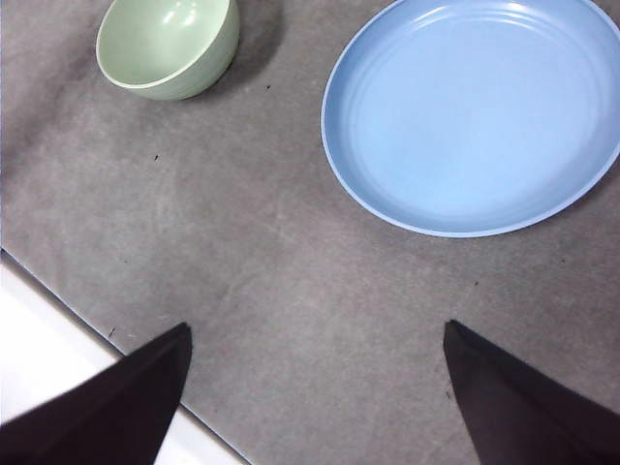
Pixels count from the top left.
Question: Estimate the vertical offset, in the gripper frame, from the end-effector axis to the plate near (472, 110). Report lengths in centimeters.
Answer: The TCP, moving up or down in the gripper frame to center on the plate near (472, 110), needs to go 3.9 centimeters up.

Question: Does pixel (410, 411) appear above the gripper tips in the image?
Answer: No.

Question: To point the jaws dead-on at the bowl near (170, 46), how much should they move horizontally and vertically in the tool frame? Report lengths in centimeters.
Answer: Aligning the claw with the bowl near (170, 46) in gripper coordinates takes 14.9 centimeters to the left and 8.6 centimeters up.

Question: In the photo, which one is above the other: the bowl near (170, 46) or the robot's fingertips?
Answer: In the photo, the bowl near (170, 46) is above the robot's fingertips.

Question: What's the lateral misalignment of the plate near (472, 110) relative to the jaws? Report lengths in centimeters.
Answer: Roughly 10.9 centimeters to the right for the plate near (472, 110).

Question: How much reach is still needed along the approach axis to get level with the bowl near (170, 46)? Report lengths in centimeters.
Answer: 37.6 centimeters forward.

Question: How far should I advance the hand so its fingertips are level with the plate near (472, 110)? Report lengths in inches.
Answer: Close to 8.6 inches.

